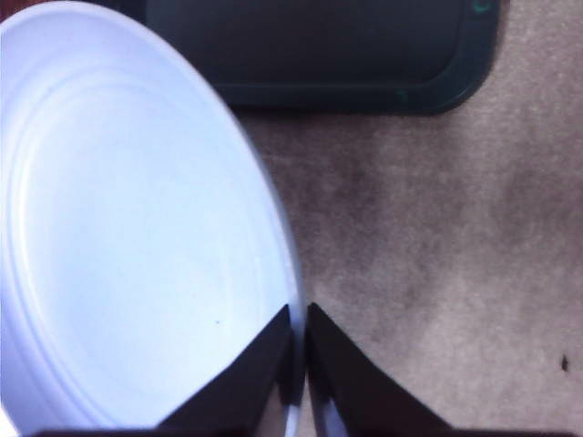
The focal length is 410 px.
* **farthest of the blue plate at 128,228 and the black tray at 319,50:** the black tray
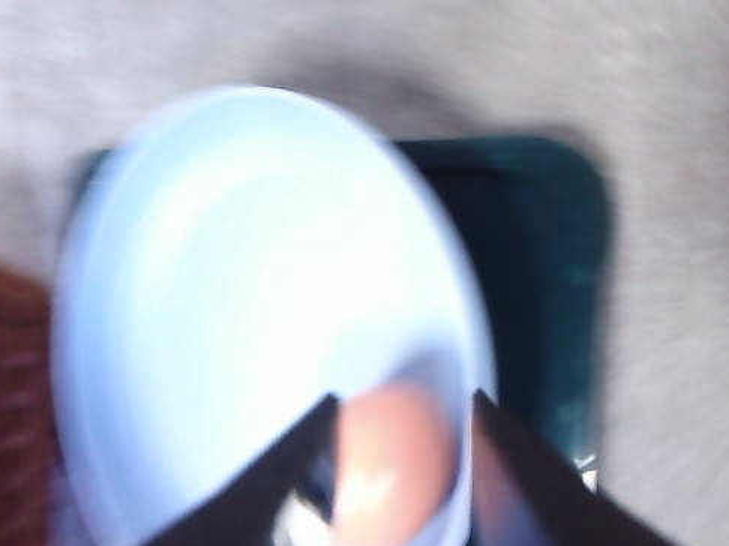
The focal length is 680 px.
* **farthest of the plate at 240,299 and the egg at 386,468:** the plate
